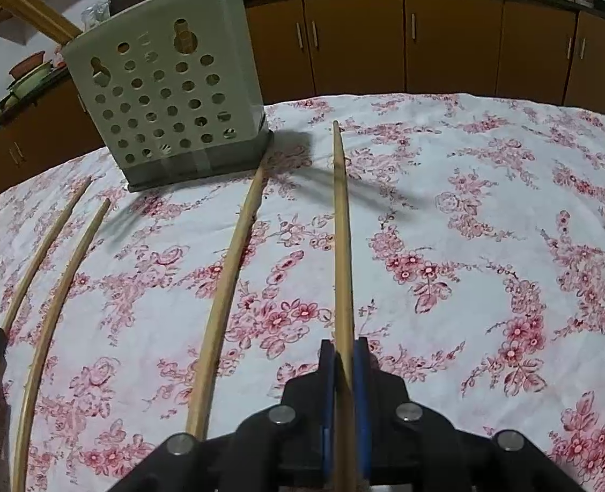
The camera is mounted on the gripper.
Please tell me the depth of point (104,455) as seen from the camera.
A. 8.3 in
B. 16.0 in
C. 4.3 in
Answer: C.
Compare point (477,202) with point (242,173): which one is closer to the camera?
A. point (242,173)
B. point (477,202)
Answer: B.
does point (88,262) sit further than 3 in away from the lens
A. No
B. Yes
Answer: B.
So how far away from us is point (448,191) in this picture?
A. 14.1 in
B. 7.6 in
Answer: B.
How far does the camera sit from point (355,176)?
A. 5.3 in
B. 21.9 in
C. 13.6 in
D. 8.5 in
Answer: D.
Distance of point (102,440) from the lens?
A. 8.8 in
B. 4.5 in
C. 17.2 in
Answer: B.
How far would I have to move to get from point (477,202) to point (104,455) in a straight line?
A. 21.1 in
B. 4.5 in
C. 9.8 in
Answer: C.
